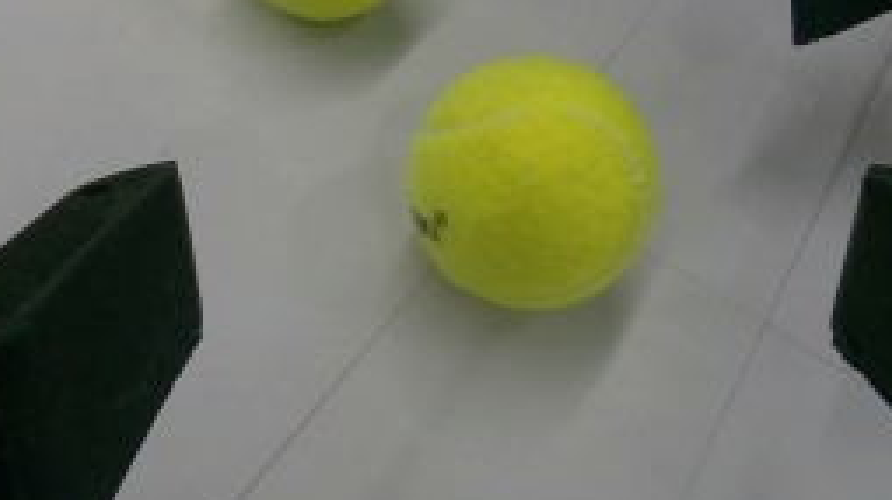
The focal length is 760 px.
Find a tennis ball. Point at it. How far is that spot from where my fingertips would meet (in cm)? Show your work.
Where the fingertips would meet: at (501, 236), depth ~ 10.8 cm
Tennis ball: at (533, 162), depth ~ 17.4 cm
Ahead = object depth - fingertip depth = 17.4 - 10.8 = 6.6 cm
Right of the fingertips ~ 1.0 cm
Down from the fingertips ~ -2.0 cm
Distance = sqrt(ahead**2 + right**2 + down**2) = sqrt(6.6**2 + 1.0**2 + (-2.0)**2) = 7.0 cm
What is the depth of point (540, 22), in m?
0.295
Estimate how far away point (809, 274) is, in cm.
25.2
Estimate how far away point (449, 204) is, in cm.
18.3
